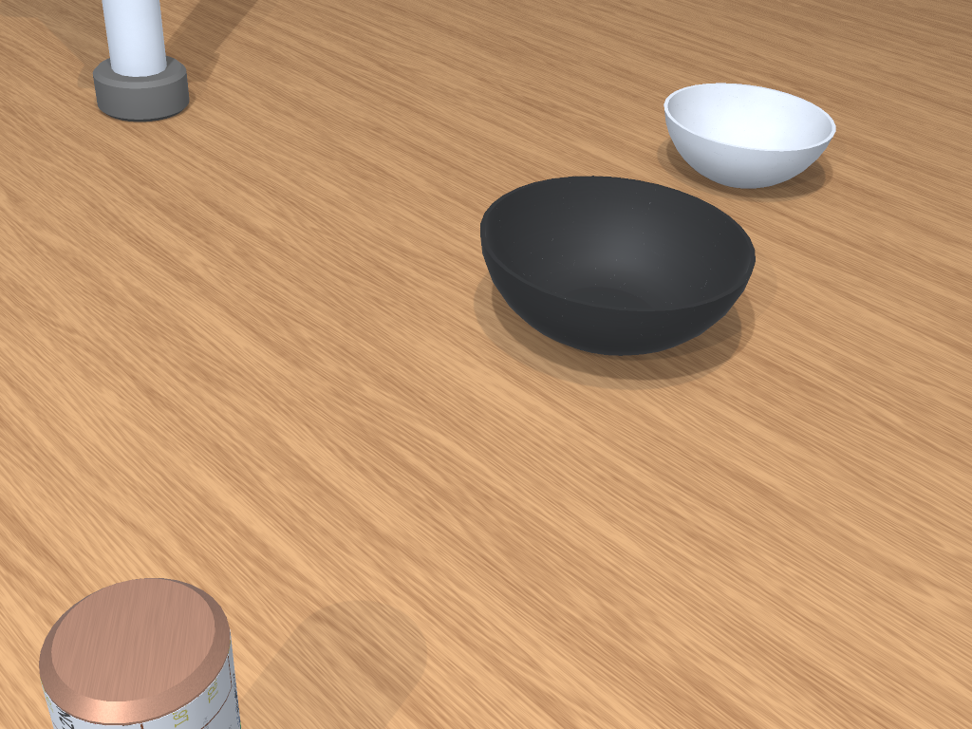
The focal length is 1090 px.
Query: The bowl @ x=614, y=262 is how far from the camera, in cm? Number only.
Result: 74.9
Query: Please report the distance between the lens and the spot at x=124, y=76. Use cm. Number only.
Result: 90.8
Query: between the spot at x=570, y=499 and the spot at x=686, y=124 which is further from camera
Result: spot at x=686, y=124
Query: Depth estimate for the spot at x=773, y=91, please. Use cm. Number only.
Result: 93.0
Query: What's the range from the camera to the spot at x=533, y=198, in cm? Number only.
Result: 73.3
Query: how far between the bowl @ x=614, y=262 and the spot at x=134, y=31
Use cm. Number only.
Result: 44.9
Query: Between the spot at x=686, y=124 and the spot at x=773, y=91, how far is it, in cm? Number only.
Result: 8.0
Query: How long would a straight line from the spot at x=533, y=198 to the spot at x=124, y=76 be, in cm? Number only.
Result: 39.9
